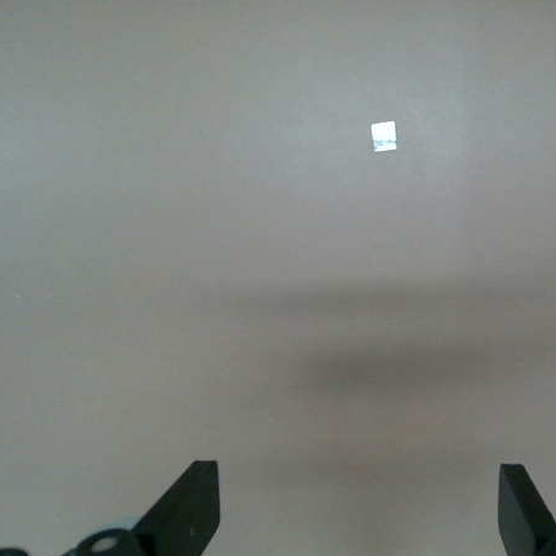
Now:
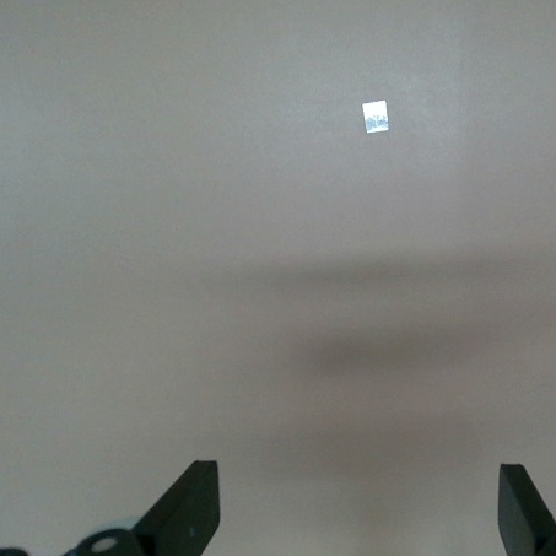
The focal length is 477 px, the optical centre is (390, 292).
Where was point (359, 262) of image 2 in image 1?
[364, 273]
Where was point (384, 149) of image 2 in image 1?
[392, 167]
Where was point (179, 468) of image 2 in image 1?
[181, 469]
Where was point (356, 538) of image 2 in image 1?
[353, 547]
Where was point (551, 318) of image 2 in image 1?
[549, 333]
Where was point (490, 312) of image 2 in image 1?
[489, 325]
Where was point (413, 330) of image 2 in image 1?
[414, 341]
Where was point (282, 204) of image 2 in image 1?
[293, 216]
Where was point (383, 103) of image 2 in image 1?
[391, 124]
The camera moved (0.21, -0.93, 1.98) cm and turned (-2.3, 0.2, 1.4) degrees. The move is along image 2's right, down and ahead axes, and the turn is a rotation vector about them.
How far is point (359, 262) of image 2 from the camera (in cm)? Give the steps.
Match in image 1: (364, 273)
Lens distortion: small
Without the rotation = (364, 273) rotated by (2.3, -0.2, -1.4) degrees = (362, 254)
Parallax in y = 254 − 262 = -8 px, too small to triangulate
Estimated depth ≈ 53.5 cm
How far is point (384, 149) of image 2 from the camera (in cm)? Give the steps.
Match in image 1: (392, 167)
Lens distortion: small
Without the rotation = (392, 167) rotated by (2.3, -0.2, -1.4) degrees = (387, 146)
Parallax in x = 387 − 384 = 3 px, too small to triangulate
Estimated depth ≈ 50.3 cm
